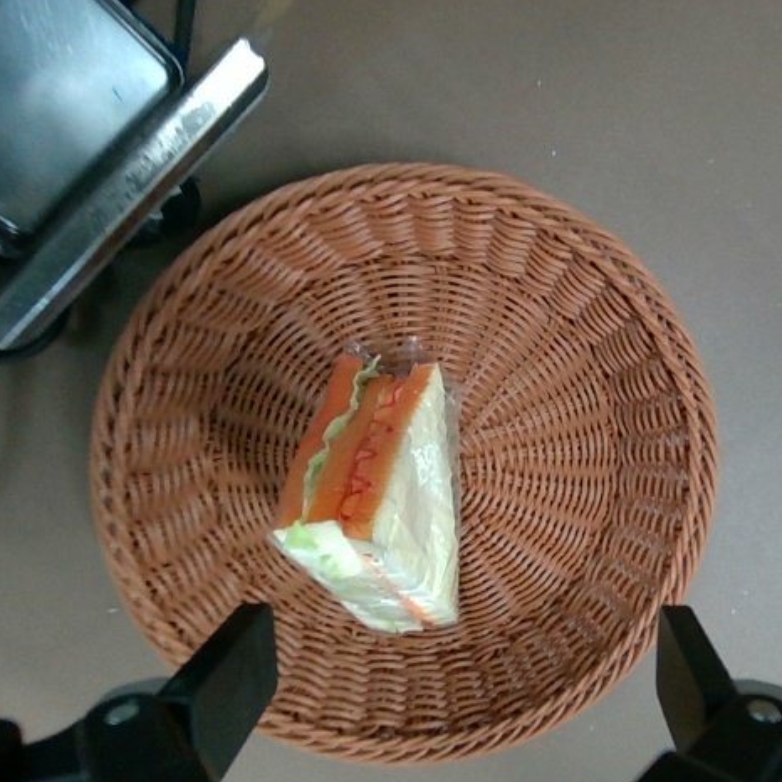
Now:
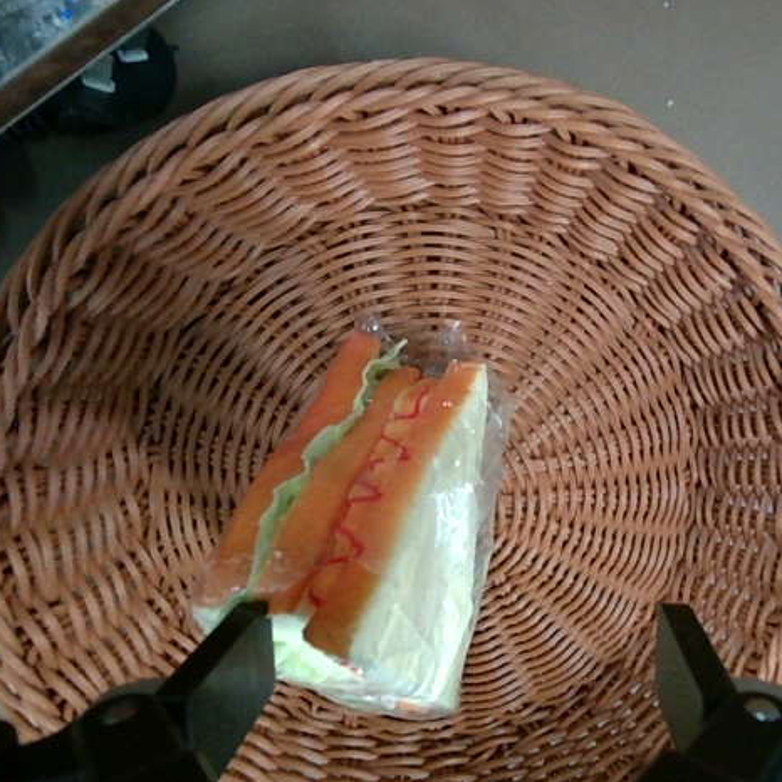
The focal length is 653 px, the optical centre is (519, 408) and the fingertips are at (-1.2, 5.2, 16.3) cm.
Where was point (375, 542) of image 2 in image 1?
[377, 479]
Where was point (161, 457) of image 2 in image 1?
[223, 461]
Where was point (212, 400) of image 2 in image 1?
[252, 416]
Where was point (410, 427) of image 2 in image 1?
[390, 411]
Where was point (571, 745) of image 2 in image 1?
[548, 643]
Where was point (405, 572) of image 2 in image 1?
[398, 495]
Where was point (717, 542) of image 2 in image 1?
[638, 476]
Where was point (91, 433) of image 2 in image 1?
[175, 447]
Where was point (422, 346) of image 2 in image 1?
[392, 358]
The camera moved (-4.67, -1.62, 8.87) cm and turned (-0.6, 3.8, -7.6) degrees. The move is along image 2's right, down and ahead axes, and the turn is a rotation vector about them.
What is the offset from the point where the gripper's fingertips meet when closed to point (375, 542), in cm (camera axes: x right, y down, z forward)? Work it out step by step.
In image 1: (377, 479)
Lens distortion: small
Without the rotation = (377, 479) rotated by (0.6, -3.8, 7.6) degrees = (323, 451)
Parallax in y = 451 - 542 = -91 px
Pixels from centre = 451 - 408 = 43 px
Depth = (focal length × move down - pixels from centre × move ahead) / parallax = (653 × (-1.62) - 43 × 8.87) / (-91) = (-1057.86 - 381.41) / (-91) = -1439.27 / (-91) = 15.8 cm
Right of the camera = (x - centre x) × depth / focal length = (375 - 519) × 15.8 / 653 = -3.5 cm
Down from the camera = (y - centre y) × depth / focal length = (542 - 408) × 15.8 / 653 = 3.2 cm
From the fingertips = (right, down, depth) - fingertips = (-3.5, 3.2, 15.8) - (-1.2, 5.2, 16.3) = (-2.3, -2.0, -0.5) cm
If I closed now, would that point be between the fingertips? no
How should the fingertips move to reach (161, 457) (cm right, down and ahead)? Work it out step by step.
In image 1: (223, 461)
Lens distortion: small
Without the rotation = (223, 461) rotated by (0.6, -3.8, 7.6) degrees = (165, 412)
Parallax in y = 412 - 457 = -45 px
Pixels from centre = 412 - 408 = 4 px
Depth = (focal length × move down - pixels from centre × move ahead) / parallax = (653 × (-1.62) - 4 × 8.87) / (-45) = (-1057.86 - 35.48) / (-45) = -1093.34 / (-45) = 24.3 cm
Right of the camera = (x - centre x) × depth / focal length = (161 - 519) × 24.3 / 653 = -13.3 cm
Down from the camera = (y - centre y) × depth / focal length = (457 - 408) × 24.3 / 653 = 1.8 cm
From the fingertips = (right, down, depth) - fingertips = (-13.3, 1.8, 24.3) - (-1.2, 5.2, 16.3) = (-12.1, -3.4, 8.0) cm
If I closed now, would that point be between the fingertips? no
